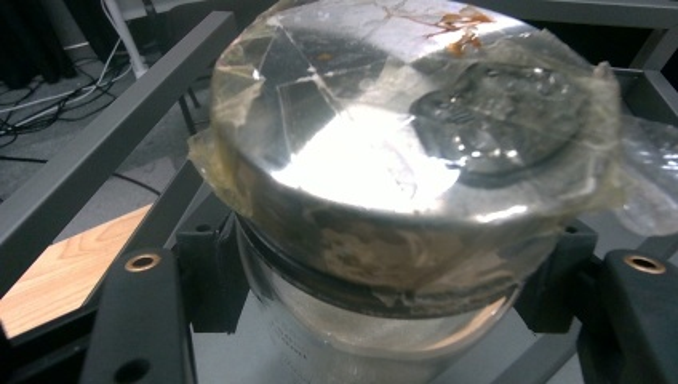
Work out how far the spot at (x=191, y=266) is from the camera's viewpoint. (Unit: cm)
approximately 7.7 cm
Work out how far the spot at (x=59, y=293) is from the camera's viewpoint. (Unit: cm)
approximately 26.5 cm
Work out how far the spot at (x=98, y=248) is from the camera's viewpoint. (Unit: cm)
approximately 29.1 cm
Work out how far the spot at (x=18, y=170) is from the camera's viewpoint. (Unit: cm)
approximately 138.8 cm
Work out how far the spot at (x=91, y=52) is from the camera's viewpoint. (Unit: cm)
approximately 193.9 cm
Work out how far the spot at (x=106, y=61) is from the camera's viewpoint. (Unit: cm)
approximately 191.1 cm
